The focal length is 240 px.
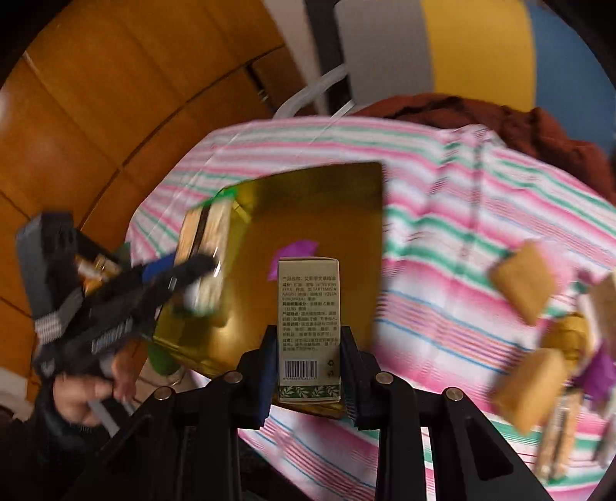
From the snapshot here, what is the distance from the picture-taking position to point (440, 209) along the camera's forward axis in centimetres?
24.0

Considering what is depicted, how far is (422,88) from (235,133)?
67.9 centimetres

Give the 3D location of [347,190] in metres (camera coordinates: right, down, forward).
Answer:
(0.055, -0.107, 0.303)

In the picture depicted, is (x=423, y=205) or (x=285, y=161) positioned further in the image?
(x=285, y=161)

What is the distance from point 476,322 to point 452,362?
45 mm

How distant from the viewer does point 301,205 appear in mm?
332

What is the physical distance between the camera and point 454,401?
61mm

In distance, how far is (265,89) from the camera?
0.97 meters

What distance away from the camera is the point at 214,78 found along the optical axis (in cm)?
75.4

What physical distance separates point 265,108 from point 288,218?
1074 millimetres

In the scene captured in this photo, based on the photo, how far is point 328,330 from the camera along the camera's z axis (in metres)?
0.11

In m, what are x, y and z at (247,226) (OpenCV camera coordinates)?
(-0.093, -0.068, 0.359)

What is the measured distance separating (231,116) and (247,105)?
0.12m

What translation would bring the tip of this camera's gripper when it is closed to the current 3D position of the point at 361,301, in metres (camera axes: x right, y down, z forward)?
(0.053, -0.006, 0.103)

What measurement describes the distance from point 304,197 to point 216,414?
315mm

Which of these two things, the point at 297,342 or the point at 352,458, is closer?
the point at 297,342

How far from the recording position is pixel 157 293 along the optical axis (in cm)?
12.4

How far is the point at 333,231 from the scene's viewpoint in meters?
0.29

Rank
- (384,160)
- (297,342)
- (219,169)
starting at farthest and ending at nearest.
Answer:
1. (219,169)
2. (384,160)
3. (297,342)

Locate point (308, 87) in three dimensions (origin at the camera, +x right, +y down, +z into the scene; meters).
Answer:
(0.007, -0.655, 0.667)

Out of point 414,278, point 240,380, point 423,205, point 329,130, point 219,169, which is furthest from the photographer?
point 219,169

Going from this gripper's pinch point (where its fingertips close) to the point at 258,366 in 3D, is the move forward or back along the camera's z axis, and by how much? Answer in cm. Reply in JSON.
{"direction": "back", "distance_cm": 3.9}

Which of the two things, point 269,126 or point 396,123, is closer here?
point 396,123

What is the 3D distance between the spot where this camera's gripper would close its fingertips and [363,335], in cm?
10.4

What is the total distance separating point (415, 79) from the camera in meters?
0.58

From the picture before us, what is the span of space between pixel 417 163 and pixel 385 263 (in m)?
0.17

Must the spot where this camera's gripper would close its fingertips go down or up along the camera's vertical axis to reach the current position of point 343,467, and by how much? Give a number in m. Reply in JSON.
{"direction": "down", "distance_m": 0.141}
